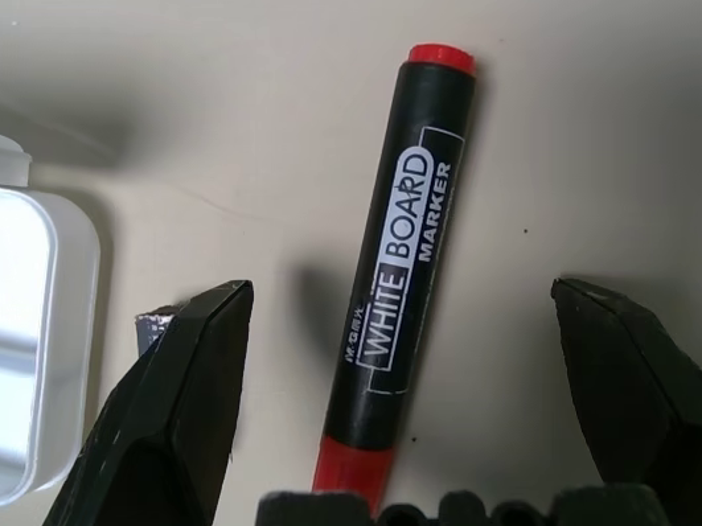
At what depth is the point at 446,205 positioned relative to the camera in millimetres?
118

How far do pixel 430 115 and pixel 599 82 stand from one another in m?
0.042

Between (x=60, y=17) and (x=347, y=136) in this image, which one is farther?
(x=60, y=17)

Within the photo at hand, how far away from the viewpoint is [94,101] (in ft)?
0.502

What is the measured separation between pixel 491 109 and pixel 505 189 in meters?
0.020

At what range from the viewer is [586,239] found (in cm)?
12.1

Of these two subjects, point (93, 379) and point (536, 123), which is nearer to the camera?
point (536, 123)

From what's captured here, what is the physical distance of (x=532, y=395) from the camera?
4.91 inches

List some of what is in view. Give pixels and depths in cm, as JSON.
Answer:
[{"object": "whiteboard marker", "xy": [397, 270], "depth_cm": 11.5}]

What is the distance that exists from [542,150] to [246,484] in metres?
0.116

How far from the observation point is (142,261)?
149 millimetres

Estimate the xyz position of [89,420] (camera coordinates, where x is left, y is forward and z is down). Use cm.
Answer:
(7.7, 15.3, 4.6)

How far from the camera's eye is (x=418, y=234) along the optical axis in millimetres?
115

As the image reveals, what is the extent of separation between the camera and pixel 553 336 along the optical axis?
0.123m

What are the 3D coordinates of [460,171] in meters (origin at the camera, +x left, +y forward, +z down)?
(-0.027, 0.128, -0.023)

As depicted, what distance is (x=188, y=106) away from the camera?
0.477 feet

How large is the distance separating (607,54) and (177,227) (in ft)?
0.385
